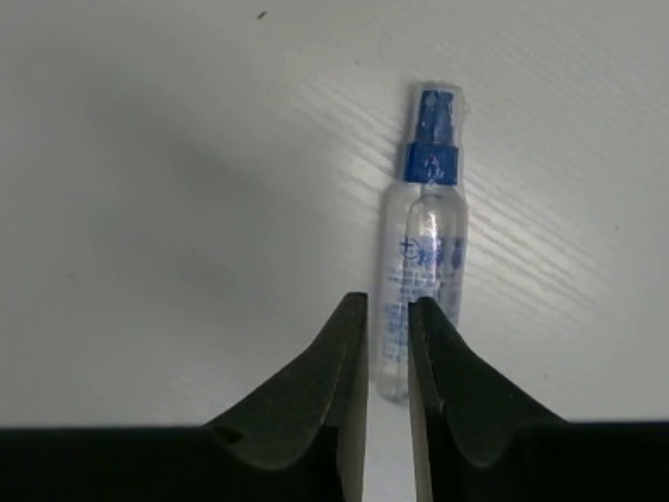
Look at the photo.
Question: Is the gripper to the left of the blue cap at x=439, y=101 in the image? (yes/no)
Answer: yes

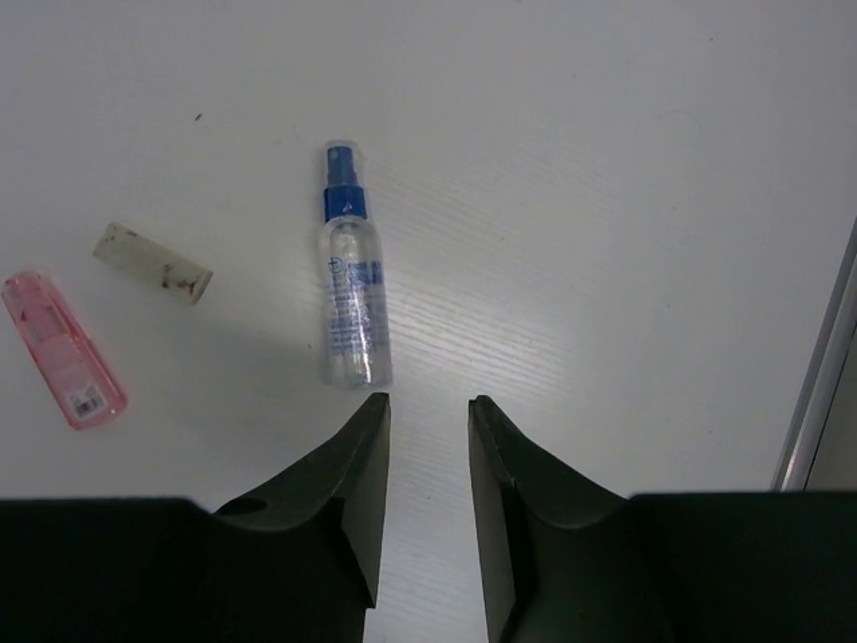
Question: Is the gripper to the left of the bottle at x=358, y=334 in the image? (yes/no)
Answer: no

